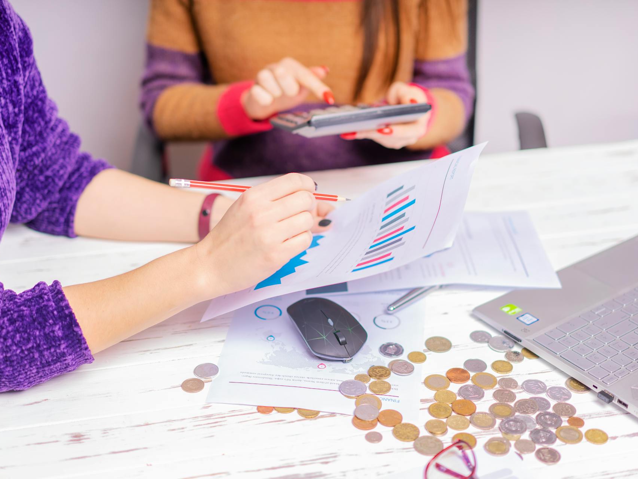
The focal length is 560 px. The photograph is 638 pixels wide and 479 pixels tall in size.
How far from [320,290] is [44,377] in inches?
13.1

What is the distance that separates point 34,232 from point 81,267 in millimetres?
155

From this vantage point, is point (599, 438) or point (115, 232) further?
point (115, 232)

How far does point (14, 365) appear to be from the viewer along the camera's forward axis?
21.6 inches

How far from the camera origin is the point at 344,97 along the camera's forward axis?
4.27 ft

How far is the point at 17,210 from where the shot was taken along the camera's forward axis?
33.2 inches

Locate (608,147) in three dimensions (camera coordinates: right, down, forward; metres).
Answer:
(0.58, -0.19, 1.13)

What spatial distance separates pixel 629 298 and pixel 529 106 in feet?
5.38

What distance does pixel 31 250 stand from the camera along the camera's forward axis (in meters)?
0.85

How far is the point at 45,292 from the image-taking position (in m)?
0.57

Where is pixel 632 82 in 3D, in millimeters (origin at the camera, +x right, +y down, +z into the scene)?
(1189, -593, 2132)

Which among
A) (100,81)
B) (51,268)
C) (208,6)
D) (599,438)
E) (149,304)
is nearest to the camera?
(599,438)

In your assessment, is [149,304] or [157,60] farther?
[157,60]

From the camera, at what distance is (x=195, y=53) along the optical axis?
4.21 feet

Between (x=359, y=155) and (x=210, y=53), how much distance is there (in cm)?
41

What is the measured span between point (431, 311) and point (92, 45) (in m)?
1.54

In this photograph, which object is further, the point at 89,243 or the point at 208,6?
the point at 208,6

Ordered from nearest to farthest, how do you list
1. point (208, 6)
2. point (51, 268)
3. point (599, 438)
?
point (599, 438) < point (51, 268) < point (208, 6)

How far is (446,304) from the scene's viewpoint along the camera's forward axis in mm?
711

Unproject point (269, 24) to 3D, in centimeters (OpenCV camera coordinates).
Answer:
(-11, -47, 123)

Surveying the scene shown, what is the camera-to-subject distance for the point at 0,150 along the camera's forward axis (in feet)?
2.27

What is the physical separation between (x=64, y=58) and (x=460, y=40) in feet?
3.94

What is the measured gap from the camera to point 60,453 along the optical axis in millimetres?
512
